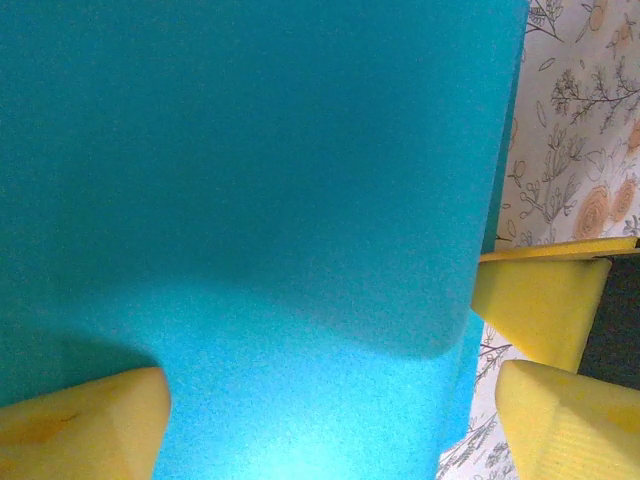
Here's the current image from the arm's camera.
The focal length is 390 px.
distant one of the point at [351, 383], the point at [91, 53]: point at [351, 383]
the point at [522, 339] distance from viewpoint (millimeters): 108
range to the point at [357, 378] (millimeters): 126
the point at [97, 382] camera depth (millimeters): 82
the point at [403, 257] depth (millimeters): 123
